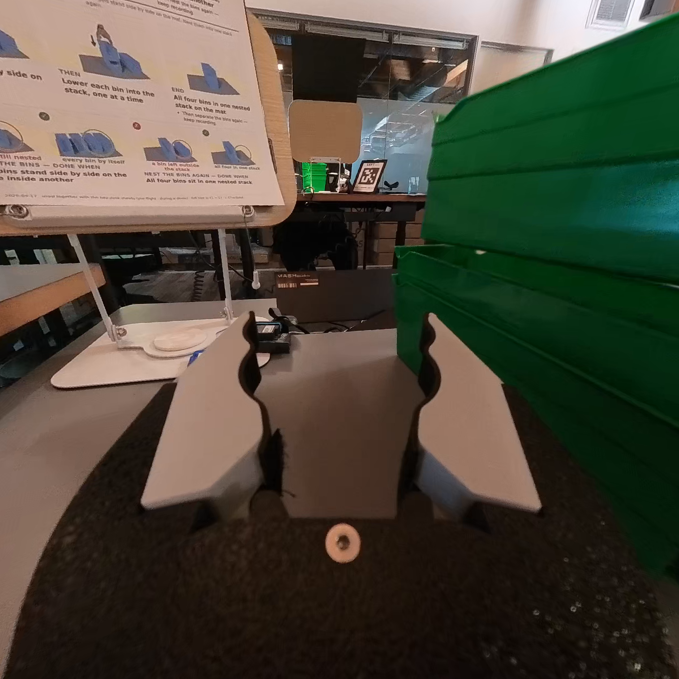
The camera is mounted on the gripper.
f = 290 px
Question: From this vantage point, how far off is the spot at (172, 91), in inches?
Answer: It's roughly 11.8 in from the lens.

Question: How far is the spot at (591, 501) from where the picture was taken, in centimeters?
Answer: 6.0 cm.

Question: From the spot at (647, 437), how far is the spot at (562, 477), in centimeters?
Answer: 10.2 cm

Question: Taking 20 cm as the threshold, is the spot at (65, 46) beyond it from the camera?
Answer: Yes

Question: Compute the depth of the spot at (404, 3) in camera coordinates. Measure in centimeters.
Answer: It's roughly 291.9 cm from the lens.

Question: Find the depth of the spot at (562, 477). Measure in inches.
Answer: It's about 2.5 in away.

